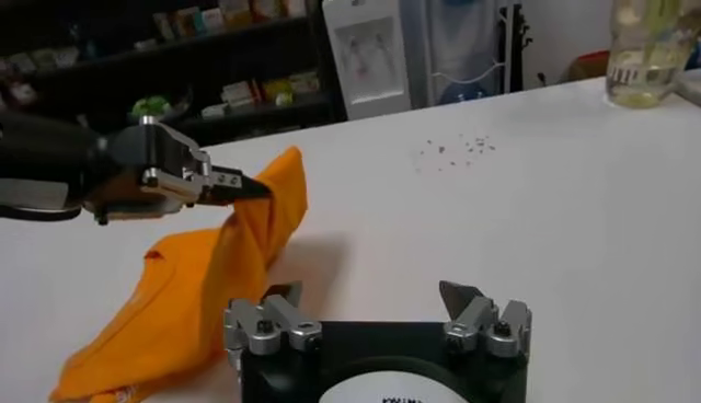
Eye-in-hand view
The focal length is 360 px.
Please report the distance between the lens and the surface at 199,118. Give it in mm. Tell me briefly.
The distance from the camera to the surface at 199,118 is 1882 mm.

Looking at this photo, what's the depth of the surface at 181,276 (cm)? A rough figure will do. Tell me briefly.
The estimated depth of the surface at 181,276 from the camera is 42 cm.

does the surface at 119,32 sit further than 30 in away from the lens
Yes.

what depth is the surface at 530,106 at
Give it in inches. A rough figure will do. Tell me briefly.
The estimated depth of the surface at 530,106 from the camera is 23 in.

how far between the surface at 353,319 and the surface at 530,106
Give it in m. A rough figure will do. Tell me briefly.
Measured in 3D, the distance from the surface at 353,319 to the surface at 530,106 is 0.46 m.

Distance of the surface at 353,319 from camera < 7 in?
No.

